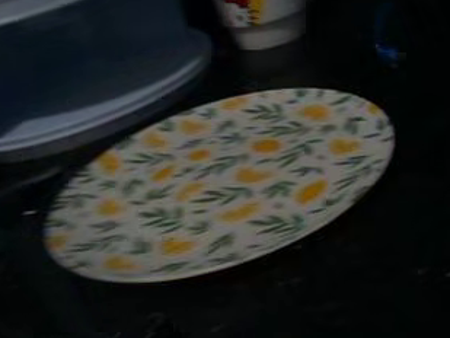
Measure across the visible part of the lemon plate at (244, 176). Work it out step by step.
True span ≈ 19.9 cm
Edges: (45, 243), (391, 127)
Span in the image = √((391 − 45)² + (243 − 127)²) = 365 px
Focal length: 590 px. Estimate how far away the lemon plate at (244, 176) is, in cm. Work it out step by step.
Depth = focal length × true span / span in the image = 590 × 19.9 / 365 = 32.2 cm
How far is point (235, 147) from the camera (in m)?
0.370
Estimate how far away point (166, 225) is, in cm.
31.2
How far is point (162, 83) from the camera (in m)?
0.461
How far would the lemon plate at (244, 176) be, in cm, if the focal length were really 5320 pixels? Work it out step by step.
Depth = focal length × true span / span in the image = 5320 × 19.9 / 365 = 290.0 cm
